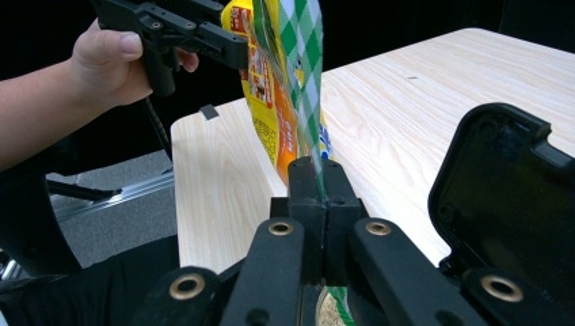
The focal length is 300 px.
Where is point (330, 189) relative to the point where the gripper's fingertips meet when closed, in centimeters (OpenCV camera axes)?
(0.4, 0.1, -2.4)

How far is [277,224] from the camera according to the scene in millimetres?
74

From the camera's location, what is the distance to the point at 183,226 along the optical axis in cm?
30.8

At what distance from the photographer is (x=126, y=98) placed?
29.2cm

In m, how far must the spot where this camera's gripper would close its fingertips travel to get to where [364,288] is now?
0.050

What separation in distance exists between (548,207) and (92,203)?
1539 mm

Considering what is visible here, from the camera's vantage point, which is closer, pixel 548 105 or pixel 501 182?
pixel 501 182

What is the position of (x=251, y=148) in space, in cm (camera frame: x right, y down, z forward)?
(-4.7, -1.8, 39.0)

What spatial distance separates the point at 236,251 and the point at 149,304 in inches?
9.06

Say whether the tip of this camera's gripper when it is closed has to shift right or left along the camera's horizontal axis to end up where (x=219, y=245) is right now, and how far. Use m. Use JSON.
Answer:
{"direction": "left", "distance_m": 0.074}

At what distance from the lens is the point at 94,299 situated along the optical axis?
0.328 metres

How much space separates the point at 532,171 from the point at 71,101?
14.29 inches

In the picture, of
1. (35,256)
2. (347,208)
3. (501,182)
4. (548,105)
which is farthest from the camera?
(35,256)

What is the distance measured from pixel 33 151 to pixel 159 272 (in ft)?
0.661

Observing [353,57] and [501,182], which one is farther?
[353,57]

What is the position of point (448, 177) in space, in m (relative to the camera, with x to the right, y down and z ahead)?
(0.079, 0.007, 0.144)

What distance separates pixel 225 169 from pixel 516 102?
1.230 feet

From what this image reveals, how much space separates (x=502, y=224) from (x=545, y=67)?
44.3 cm

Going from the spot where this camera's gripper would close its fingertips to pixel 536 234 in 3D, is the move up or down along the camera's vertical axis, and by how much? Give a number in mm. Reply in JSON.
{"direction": "down", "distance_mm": 20}

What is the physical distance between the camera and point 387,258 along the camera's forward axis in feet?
0.201

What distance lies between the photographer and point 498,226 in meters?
0.122

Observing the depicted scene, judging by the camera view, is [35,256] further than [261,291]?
Yes

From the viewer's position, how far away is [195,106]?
1.294m

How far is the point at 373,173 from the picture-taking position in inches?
12.55

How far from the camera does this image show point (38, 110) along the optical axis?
0.977 ft

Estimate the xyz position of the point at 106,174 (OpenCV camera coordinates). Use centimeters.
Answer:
(-87.4, 5.7, 141.9)

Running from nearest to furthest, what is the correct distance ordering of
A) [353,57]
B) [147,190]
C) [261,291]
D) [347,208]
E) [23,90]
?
[261,291], [347,208], [23,90], [147,190], [353,57]
